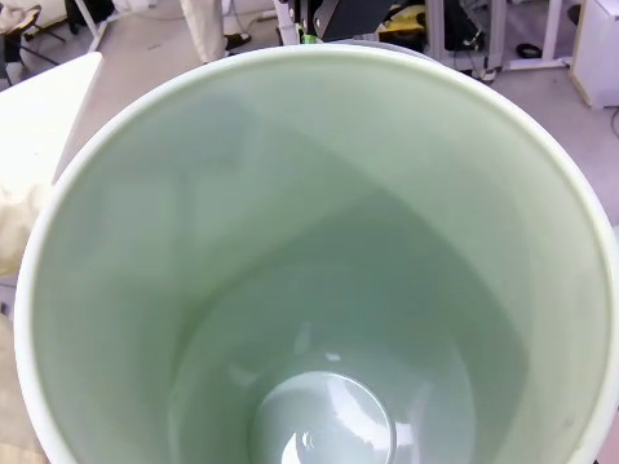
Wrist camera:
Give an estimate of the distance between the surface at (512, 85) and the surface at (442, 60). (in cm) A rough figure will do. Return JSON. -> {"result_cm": 36}
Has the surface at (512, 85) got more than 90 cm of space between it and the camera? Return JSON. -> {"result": true}
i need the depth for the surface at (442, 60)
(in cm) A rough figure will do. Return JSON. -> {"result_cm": 187}
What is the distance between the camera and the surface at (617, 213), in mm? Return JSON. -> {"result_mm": 1464}
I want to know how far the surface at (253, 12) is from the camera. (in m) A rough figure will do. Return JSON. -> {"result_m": 2.71}
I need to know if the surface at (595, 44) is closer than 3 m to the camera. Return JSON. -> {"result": true}
